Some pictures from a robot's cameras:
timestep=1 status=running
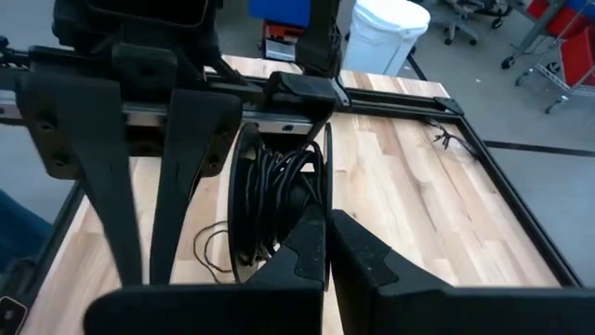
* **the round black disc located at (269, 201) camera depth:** 4.7 inches
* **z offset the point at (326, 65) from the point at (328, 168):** 18.6 inches
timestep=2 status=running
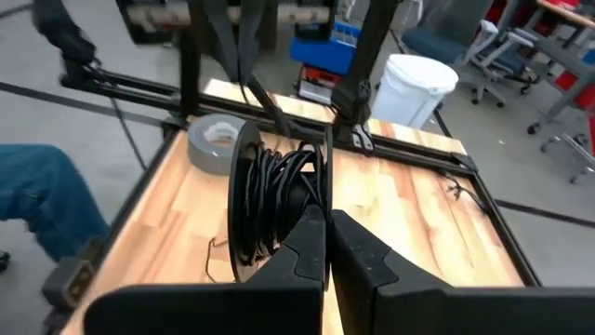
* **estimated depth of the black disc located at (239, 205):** 4.6 inches
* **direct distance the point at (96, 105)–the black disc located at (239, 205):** 79.9 inches
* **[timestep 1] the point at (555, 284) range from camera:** 18.5 inches
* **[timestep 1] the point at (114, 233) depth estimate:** 3.9 inches
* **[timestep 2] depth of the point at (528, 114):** 132.4 inches
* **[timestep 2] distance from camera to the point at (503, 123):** 120.1 inches
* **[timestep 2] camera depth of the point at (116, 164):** 58.4 inches
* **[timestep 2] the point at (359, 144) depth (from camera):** 28.9 inches
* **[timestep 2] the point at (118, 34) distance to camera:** 93.7 inches
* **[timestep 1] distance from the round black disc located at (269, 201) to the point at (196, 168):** 1.2 inches
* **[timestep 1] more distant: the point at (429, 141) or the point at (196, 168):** the point at (429, 141)
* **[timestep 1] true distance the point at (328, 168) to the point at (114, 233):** 3.0 inches
